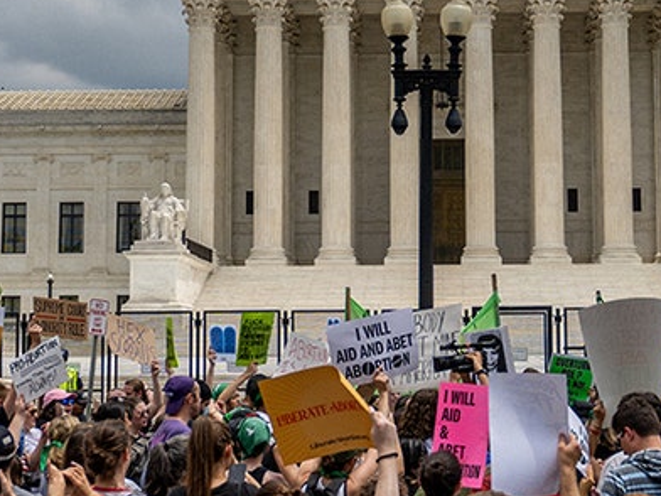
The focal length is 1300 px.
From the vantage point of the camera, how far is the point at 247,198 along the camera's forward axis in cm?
5407

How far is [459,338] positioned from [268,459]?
858 cm

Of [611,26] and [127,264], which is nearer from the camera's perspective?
[611,26]

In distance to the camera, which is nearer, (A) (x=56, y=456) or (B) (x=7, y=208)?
(A) (x=56, y=456)

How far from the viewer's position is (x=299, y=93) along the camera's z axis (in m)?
54.9

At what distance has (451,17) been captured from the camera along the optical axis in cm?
1803

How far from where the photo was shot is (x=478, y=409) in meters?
7.93

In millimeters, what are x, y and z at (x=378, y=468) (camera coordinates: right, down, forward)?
(248, 1108, 6562)

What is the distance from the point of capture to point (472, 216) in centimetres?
4745

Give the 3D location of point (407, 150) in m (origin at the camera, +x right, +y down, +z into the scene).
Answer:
(2.98, -3.73, 49.75)

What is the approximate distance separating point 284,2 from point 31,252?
17.2 meters

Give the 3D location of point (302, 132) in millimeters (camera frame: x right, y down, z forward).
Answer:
(-1105, -4838, 54605)

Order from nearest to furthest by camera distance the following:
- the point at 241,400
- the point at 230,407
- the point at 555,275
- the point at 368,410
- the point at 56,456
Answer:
the point at 368,410
the point at 56,456
the point at 230,407
the point at 241,400
the point at 555,275

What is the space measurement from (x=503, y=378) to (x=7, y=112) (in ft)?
177

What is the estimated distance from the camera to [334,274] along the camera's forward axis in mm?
46000

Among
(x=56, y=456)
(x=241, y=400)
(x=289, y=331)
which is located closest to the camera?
(x=56, y=456)

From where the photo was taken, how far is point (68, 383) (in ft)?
62.1

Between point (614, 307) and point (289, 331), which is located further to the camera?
point (289, 331)

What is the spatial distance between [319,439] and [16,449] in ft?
10.9

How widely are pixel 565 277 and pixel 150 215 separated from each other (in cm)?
1433

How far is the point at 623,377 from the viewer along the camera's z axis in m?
10.7

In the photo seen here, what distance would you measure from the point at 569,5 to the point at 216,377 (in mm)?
25636

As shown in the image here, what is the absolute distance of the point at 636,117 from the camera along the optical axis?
51.8m
